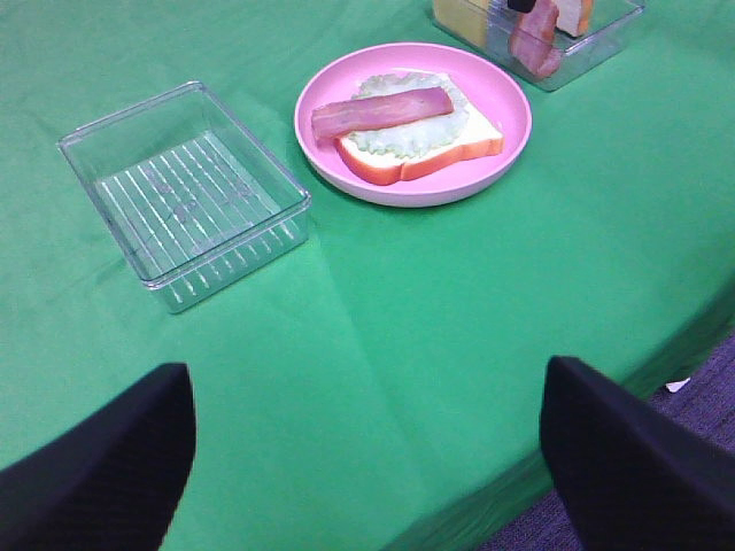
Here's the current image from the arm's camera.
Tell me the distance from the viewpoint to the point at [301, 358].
39.6 centimeters
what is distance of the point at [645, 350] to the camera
39.7 centimeters
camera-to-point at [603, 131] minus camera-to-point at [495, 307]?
11.5 centimeters
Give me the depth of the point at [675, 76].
58.1 centimeters
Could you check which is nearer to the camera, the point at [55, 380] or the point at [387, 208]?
the point at [55, 380]
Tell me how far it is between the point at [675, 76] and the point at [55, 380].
62.0 centimeters
